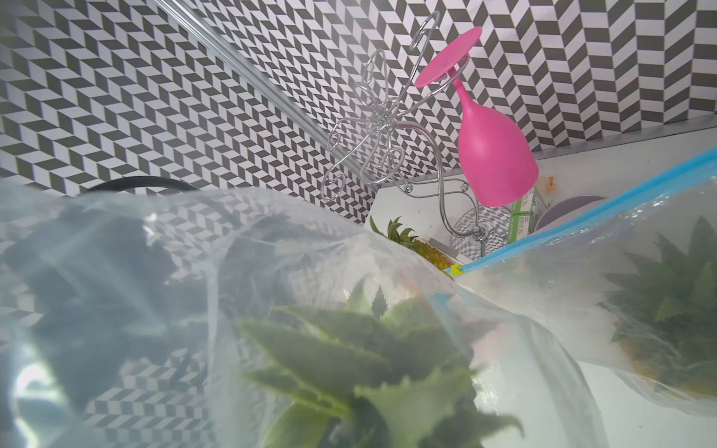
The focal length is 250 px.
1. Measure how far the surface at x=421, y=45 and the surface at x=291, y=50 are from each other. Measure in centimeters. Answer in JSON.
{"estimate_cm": 30.1}
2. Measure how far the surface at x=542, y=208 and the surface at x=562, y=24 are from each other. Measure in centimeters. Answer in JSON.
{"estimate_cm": 24.1}
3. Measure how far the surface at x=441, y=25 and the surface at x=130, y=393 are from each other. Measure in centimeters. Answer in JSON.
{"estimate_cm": 53.1}
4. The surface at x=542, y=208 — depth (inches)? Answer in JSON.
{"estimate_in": 16.4}
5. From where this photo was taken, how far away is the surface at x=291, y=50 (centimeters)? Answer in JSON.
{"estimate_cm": 55.8}
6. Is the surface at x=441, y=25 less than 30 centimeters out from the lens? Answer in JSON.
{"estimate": false}
